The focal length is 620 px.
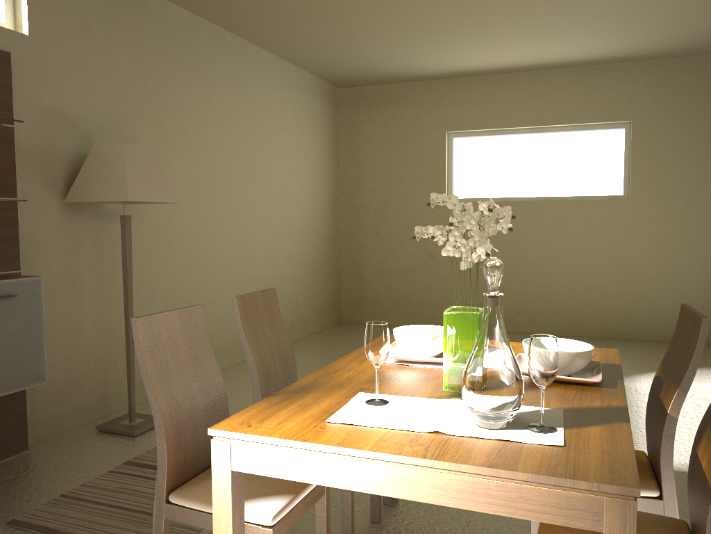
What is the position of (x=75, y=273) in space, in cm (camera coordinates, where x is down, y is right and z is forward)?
(4, -178, 391)

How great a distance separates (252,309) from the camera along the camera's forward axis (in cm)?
256

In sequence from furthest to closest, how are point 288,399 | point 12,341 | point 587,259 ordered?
point 587,259 > point 12,341 > point 288,399

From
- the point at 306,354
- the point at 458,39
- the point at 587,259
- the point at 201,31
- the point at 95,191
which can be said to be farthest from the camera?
the point at 587,259

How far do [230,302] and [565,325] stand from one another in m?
3.82

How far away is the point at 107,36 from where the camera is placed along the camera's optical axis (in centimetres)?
413

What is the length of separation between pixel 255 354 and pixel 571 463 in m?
1.44

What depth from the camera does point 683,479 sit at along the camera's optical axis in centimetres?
313

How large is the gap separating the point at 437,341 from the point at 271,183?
4.30 meters

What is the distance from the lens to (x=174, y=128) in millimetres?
4793

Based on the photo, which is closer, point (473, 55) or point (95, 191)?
point (95, 191)

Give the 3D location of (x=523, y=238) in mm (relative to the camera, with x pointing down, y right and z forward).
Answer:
(-325, 1944, 7111)

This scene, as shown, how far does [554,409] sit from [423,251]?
590cm

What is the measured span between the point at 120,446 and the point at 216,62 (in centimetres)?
326

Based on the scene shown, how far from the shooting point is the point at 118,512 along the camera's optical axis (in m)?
2.79

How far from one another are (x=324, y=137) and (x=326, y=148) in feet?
0.45

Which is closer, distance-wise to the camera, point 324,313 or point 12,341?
point 12,341

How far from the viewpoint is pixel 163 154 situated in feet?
15.3

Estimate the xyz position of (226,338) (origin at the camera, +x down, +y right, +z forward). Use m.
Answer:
(0.65, -1.16, 5.53)

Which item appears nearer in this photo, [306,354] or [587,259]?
[306,354]

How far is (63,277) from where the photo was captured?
3825 mm

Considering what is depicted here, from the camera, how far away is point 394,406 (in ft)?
5.68

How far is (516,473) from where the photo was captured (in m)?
1.28
